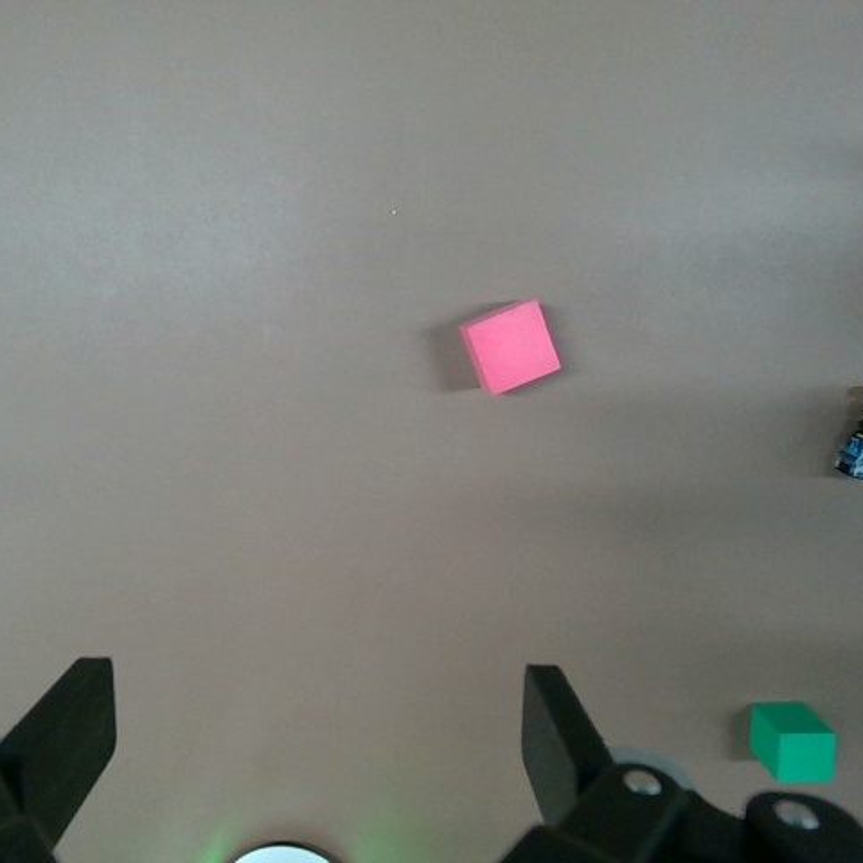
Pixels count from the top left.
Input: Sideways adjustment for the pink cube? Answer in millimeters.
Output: right by 125
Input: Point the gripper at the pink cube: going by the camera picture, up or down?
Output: up
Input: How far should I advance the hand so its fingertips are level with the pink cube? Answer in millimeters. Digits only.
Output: 404
